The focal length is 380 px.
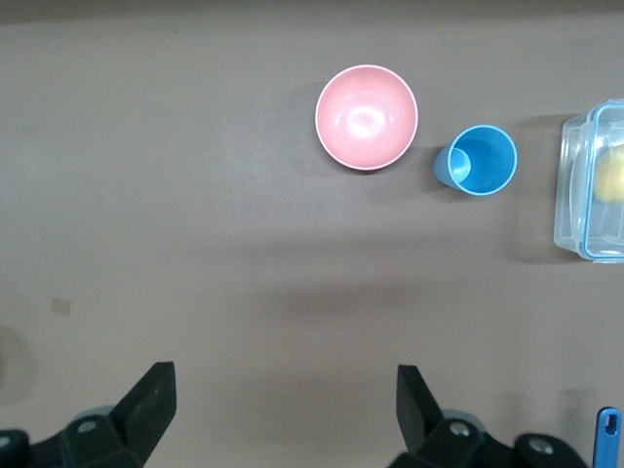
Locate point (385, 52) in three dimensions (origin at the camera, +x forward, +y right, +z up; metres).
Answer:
(0.540, 0.102, 0.264)

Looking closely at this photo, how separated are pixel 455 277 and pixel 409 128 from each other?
0.23m

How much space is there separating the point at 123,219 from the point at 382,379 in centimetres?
47.1

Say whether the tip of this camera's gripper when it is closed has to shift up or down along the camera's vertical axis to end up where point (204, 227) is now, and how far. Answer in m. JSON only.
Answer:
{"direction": "up", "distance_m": 0.072}

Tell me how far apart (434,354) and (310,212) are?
0.965ft

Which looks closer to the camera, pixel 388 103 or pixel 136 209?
pixel 388 103

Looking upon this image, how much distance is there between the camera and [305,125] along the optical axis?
55.3 centimetres

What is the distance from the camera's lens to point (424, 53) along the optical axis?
54.0 cm

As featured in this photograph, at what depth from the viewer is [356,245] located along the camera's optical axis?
571 mm

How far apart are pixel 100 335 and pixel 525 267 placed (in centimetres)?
66.7

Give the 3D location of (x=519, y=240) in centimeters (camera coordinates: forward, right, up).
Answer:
(56.7, 31.0, -0.7)

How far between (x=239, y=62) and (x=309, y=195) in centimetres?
21.7

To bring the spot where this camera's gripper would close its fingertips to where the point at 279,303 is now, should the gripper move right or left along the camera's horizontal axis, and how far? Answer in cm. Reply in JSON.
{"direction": "left", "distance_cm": 4.3}

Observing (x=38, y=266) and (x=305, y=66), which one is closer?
(x=305, y=66)

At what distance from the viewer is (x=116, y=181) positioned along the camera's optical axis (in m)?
0.56

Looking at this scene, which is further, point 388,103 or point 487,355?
point 487,355

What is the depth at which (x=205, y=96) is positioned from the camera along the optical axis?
0.55 meters

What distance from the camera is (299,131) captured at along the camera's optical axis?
0.55m

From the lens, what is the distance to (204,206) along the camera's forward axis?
1.860ft

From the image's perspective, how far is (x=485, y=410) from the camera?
23.46 inches

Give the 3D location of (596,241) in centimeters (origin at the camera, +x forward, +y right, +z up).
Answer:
(51.7, 39.0, -0.8)

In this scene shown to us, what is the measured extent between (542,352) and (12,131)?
0.88 m

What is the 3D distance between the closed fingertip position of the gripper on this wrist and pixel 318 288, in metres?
0.41

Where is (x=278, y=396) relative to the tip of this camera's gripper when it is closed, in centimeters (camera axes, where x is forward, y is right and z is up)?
(43.4, -4.7, -19.6)

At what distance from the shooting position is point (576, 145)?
52.7 centimetres
